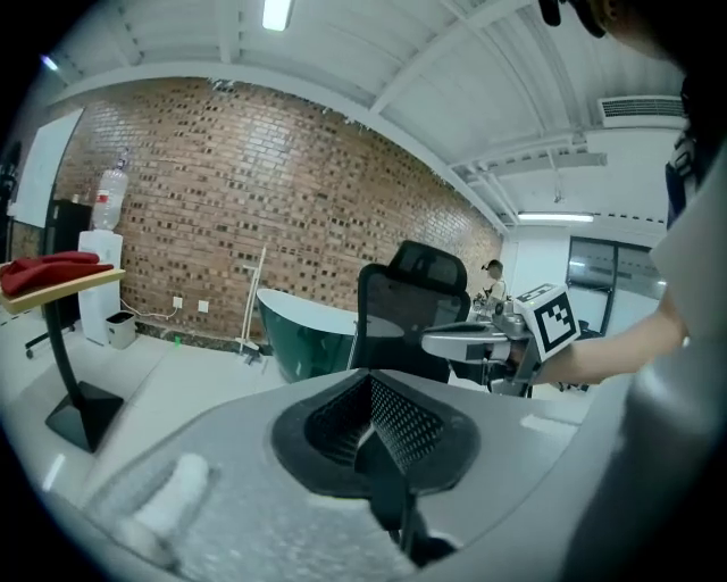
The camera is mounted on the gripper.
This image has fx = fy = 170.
Q: Of the spot at pixel column 425, row 362 and the spot at pixel column 351, row 190, which lies nearer to the camera?
A: The spot at pixel column 425, row 362.
Q: how far away is the spot at pixel column 370, row 306 from the camera in this shot
[m] A rough figure will do.
A: 0.6 m.
Q: quick q: the spot at pixel column 474, row 202 under 4 m from the cam? Reply YES or NO.
A: YES.
Q: What's the depth of the spot at pixel column 422, row 225 in this frame in m? A rough figure will do.
A: 1.9 m.
Q: Does the spot at pixel column 354, row 211 or the spot at pixel column 408, row 198 sit farther from the camera?
A: The spot at pixel column 408, row 198.
Q: How far apart are the spot at pixel column 422, row 225 and the spot at pixel column 370, row 306 in real space, point to point in m? A rough figure will do.
A: 1.6 m.
Q: how far away is the spot at pixel column 425, row 362 from the spot at pixel column 474, row 202
[m] A rough figure will do.
A: 2.7 m.
